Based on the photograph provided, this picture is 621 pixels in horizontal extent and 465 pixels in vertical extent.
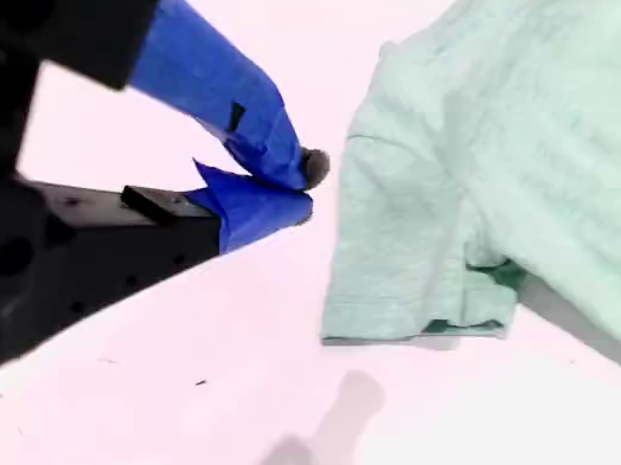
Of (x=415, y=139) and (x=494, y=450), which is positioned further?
(x=415, y=139)

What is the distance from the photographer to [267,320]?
200mm

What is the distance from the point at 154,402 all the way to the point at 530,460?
13.7cm

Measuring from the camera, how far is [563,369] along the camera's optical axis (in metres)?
0.142

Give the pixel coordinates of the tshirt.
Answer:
[559, 120]

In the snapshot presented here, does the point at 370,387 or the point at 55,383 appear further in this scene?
the point at 55,383

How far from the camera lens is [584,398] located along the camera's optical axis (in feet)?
0.446

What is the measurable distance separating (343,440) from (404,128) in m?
0.127

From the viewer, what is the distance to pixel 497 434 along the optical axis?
0.466 feet

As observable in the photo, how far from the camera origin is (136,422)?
0.205 m

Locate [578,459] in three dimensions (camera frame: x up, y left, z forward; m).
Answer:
(-0.064, -0.068, 0.130)

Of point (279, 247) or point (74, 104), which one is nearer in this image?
point (279, 247)

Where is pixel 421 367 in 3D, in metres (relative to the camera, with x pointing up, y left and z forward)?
(-0.047, -0.035, 0.162)

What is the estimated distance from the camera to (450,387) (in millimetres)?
154

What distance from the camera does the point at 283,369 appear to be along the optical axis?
0.610 feet

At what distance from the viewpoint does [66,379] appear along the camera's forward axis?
0.235 m

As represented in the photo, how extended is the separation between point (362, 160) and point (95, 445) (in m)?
0.159

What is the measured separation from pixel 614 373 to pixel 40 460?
21.3 cm
